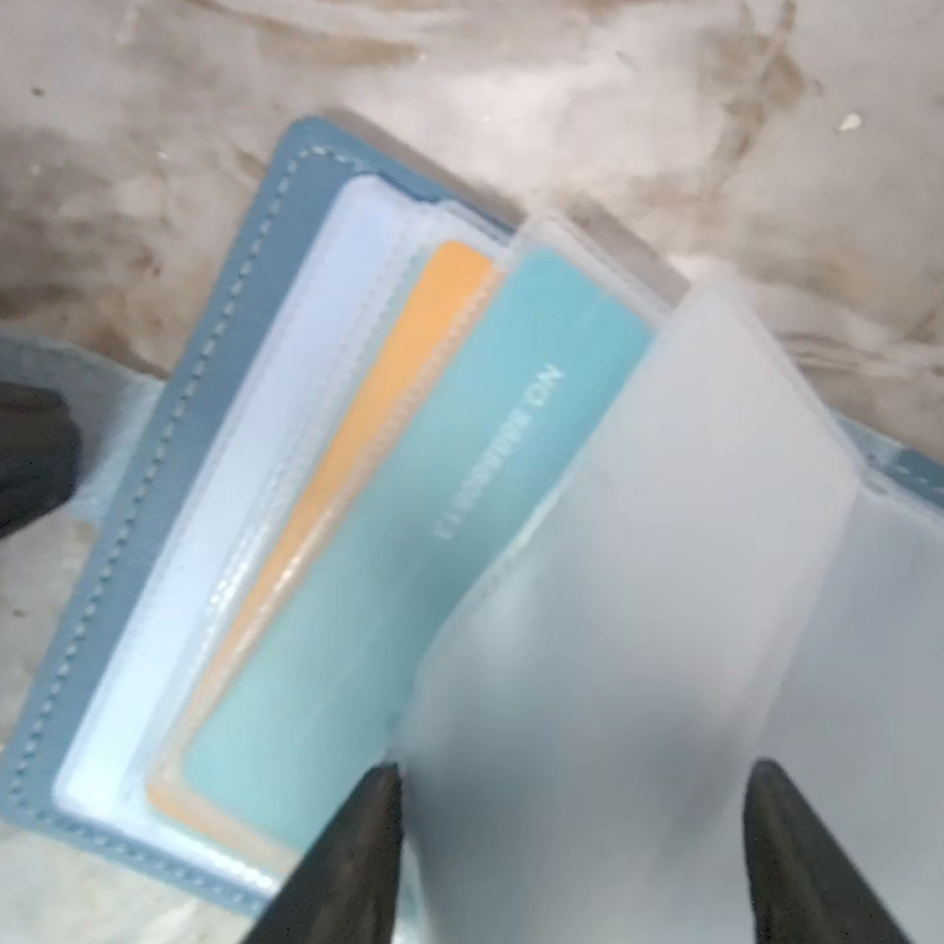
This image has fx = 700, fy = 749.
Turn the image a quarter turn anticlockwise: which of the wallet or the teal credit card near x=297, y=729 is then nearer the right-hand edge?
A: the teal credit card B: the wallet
A

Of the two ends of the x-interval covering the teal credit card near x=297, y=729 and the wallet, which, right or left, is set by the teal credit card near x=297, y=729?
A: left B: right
A

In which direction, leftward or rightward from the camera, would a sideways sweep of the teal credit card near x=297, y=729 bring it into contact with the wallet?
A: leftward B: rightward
B

